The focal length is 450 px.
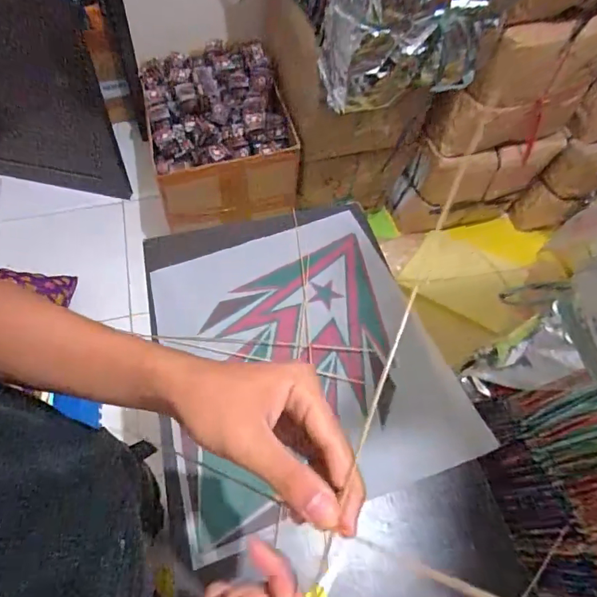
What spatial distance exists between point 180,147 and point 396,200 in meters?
0.80

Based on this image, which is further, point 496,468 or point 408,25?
point 408,25

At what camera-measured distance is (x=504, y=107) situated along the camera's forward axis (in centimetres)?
127.6

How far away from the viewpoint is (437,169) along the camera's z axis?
5.084 feet

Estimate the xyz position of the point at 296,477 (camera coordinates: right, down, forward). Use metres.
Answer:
(-0.006, 0.099, 0.278)

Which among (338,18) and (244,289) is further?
(338,18)

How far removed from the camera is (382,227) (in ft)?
5.75

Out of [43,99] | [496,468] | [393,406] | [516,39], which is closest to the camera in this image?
[393,406]

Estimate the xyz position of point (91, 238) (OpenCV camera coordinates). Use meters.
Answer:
(-0.872, -0.253, 1.747)

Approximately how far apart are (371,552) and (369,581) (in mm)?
28

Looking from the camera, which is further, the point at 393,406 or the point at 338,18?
the point at 338,18

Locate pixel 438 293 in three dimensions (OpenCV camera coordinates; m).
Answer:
(0.450, -0.035, 1.666)

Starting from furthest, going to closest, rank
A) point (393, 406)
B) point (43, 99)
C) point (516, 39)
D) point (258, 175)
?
point (43, 99) → point (258, 175) → point (516, 39) → point (393, 406)

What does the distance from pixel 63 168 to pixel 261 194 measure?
941 millimetres

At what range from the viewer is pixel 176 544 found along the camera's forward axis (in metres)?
0.60

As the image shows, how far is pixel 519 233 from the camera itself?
1.85m

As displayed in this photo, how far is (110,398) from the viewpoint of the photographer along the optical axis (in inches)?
12.99

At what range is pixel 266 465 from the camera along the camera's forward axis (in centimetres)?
28.0

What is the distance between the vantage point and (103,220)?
5.640 feet

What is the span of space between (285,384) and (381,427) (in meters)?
0.41

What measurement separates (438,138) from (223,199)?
64.8 cm

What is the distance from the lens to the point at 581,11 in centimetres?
108.1

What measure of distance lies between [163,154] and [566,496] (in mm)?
1179
